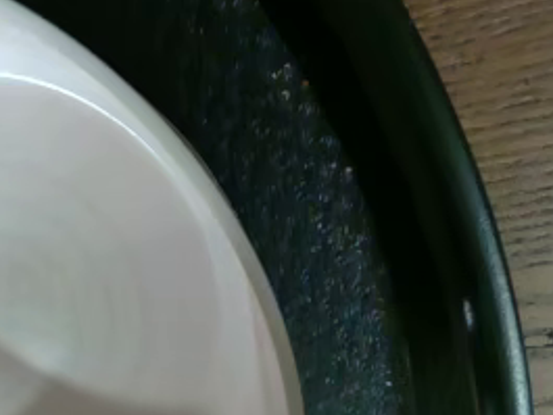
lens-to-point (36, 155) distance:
12 centimeters
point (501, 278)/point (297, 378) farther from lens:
point (297, 378)
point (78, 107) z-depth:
11 centimeters
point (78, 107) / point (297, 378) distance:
6 centimeters
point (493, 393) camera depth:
11 centimeters
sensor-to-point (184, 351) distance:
13 centimeters
